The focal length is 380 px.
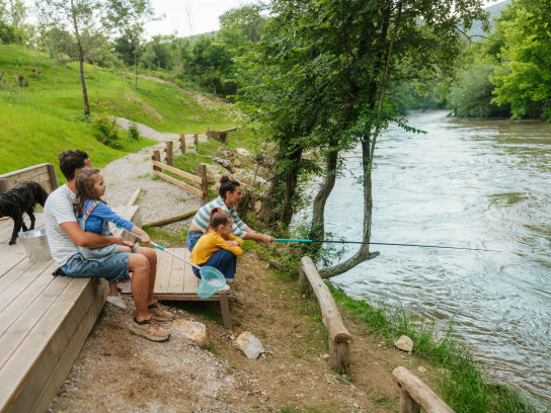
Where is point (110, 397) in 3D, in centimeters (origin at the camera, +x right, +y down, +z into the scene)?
(-113, 131, 263)

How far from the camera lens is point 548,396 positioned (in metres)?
4.58

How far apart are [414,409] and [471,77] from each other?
42835mm

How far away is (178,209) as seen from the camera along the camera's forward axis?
9142 millimetres

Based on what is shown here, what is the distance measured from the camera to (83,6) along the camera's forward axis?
18.0 m

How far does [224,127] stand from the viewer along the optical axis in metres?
29.2

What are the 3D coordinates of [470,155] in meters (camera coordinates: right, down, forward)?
(10.56, -2.77, 20.87)

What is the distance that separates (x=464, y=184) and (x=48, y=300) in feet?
52.0

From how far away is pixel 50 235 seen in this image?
11.1ft

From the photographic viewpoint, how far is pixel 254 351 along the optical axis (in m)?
4.07

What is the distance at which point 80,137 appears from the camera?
49.4 feet

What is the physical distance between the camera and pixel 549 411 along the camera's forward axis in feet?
13.8

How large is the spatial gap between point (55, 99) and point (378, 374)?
2240 centimetres

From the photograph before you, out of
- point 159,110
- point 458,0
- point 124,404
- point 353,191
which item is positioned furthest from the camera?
point 159,110

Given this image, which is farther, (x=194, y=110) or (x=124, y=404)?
(x=194, y=110)

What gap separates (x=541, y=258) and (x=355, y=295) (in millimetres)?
4730

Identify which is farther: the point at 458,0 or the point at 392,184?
the point at 392,184

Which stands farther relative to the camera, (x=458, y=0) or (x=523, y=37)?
(x=523, y=37)

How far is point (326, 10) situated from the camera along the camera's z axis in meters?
5.76

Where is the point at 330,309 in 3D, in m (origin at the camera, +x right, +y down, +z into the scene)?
(0.64, 1.19, 4.46)

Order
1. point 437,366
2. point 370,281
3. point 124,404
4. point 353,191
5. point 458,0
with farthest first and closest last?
point 353,191
point 370,281
point 458,0
point 437,366
point 124,404

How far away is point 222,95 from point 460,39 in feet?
131

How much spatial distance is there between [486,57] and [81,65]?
39.0m
